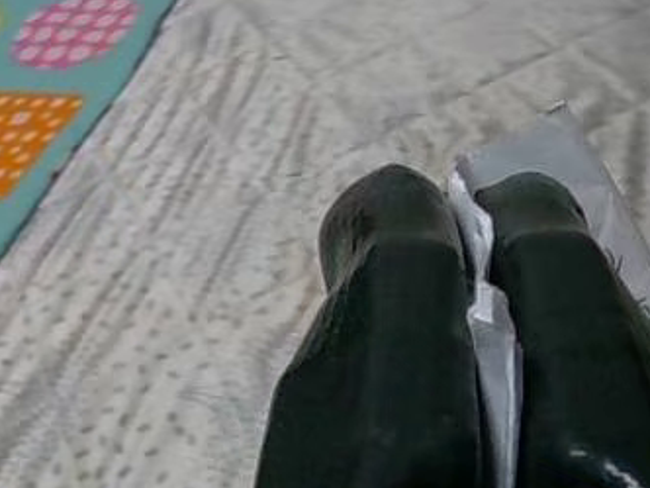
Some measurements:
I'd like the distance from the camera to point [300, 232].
The camera is 58.7cm from point [300, 232].
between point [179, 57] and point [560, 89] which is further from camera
Point [179, 57] is further.
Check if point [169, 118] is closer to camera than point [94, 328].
No
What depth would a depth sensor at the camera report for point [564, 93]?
Its depth is about 62.7cm.
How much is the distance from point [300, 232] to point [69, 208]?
Approximately 19.8cm.
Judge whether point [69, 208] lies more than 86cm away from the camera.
No
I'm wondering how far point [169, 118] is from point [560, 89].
Close to 33.8cm.
